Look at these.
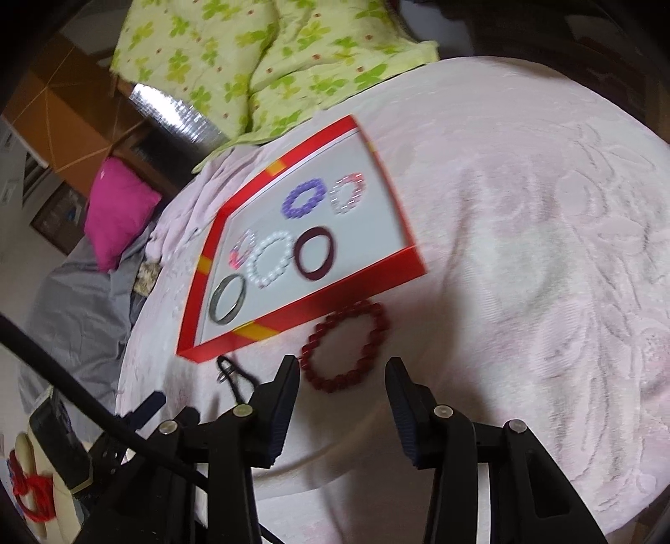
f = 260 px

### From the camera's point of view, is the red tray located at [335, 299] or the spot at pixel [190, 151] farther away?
the spot at pixel [190, 151]

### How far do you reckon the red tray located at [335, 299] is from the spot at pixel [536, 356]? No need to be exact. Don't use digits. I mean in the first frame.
thirteen centimetres

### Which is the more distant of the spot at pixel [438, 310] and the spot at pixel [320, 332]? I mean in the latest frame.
the spot at pixel [320, 332]

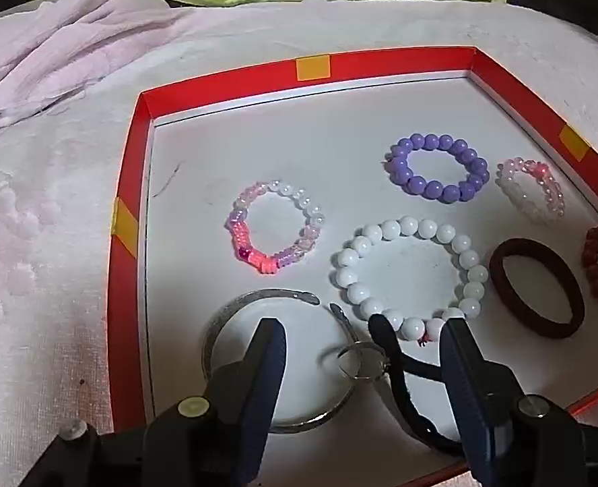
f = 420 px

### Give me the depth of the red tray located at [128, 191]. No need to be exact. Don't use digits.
twenty centimetres

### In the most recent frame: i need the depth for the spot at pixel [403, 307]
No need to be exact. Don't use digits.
seventeen centimetres

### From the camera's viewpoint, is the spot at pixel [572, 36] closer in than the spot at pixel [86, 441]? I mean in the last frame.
no

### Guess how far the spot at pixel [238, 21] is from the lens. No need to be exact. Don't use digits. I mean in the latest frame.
forty-four centimetres

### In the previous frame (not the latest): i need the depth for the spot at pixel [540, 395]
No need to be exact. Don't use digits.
nine centimetres

